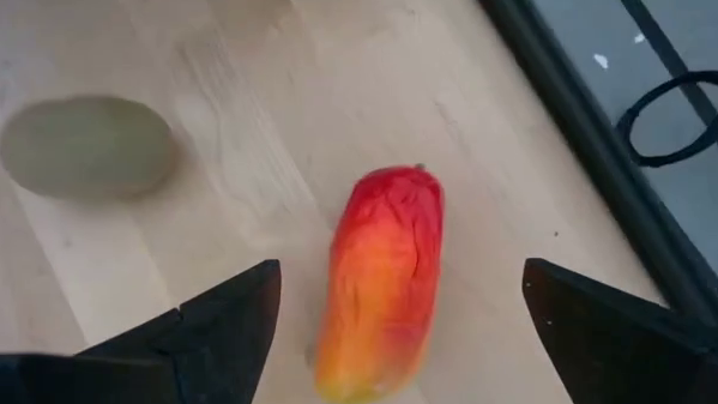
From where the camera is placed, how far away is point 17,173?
0.593 ft

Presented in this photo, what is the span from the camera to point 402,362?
17.0 centimetres

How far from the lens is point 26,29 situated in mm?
227

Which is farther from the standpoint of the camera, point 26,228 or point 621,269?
point 621,269

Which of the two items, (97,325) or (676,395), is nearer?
(676,395)

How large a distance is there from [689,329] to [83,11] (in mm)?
309

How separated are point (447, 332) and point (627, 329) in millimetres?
157

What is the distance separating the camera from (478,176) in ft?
0.773

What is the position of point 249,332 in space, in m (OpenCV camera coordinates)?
(-0.024, 0.029, 0.084)

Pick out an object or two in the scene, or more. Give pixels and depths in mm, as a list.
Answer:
- black frame rail (602,146): 234 mm
- red-orange oblong fruit (384,278): 168 mm

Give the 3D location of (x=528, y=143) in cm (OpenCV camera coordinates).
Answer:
(10.7, -3.7, 24.3)

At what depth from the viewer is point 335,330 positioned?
174mm

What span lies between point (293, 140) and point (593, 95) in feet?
0.615

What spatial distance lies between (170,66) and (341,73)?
3.99 inches

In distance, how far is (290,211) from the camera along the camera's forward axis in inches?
8.73

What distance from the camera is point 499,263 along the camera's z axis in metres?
0.227

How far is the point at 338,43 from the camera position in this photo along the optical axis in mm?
244

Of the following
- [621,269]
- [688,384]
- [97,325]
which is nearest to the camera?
[688,384]
